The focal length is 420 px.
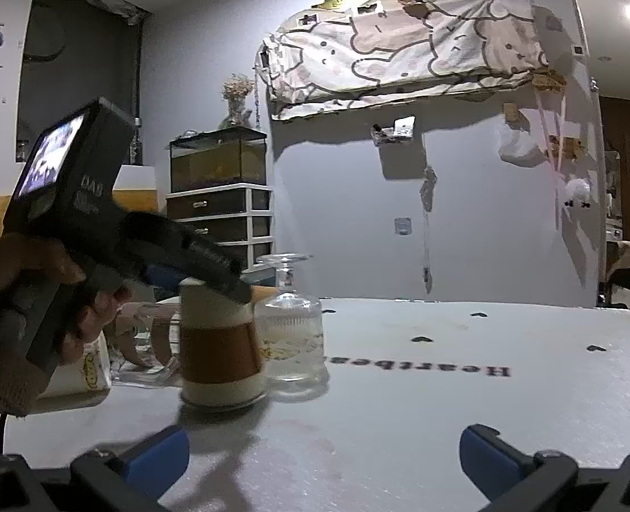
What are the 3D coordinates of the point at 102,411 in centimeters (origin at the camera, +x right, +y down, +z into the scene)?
(-20.4, 13.9, 34.2)

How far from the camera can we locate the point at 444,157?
129.0cm

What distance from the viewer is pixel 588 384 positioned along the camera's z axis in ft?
1.105

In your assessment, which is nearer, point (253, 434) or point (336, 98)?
point (253, 434)

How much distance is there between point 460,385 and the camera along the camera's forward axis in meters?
0.369

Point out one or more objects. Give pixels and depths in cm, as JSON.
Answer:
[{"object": "inverted cup", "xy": [220, 348], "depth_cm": 33.4}]

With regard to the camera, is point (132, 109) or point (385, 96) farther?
point (132, 109)

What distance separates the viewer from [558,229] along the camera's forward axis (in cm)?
116.3

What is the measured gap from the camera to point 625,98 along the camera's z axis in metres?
2.563

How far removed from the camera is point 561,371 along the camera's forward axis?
1.234ft

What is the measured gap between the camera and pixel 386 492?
0.218 meters

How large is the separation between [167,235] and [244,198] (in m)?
1.148

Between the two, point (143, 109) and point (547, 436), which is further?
point (143, 109)

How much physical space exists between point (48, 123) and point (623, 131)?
3701 millimetres

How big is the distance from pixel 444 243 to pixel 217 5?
4.430 ft

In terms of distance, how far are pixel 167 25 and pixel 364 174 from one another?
1.185 metres

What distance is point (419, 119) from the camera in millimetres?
1306

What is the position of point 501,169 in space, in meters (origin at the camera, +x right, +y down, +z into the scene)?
(0.578, -0.289, 1.222)
